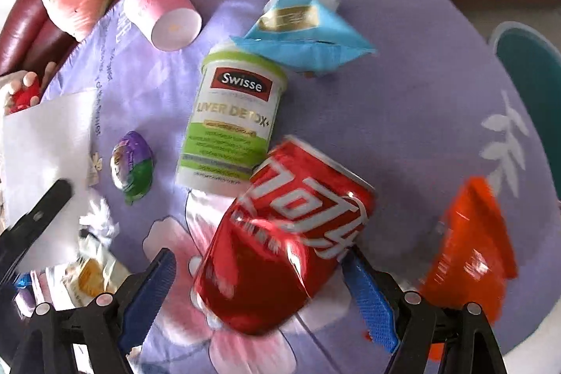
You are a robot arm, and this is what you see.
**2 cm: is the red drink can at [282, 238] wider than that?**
yes

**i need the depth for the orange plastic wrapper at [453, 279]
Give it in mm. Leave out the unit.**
67

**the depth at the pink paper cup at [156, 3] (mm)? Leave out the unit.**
164

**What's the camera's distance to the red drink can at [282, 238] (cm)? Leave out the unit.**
9

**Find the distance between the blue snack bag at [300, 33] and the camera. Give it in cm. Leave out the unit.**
9

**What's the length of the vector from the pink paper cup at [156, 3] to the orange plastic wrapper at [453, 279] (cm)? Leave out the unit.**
29

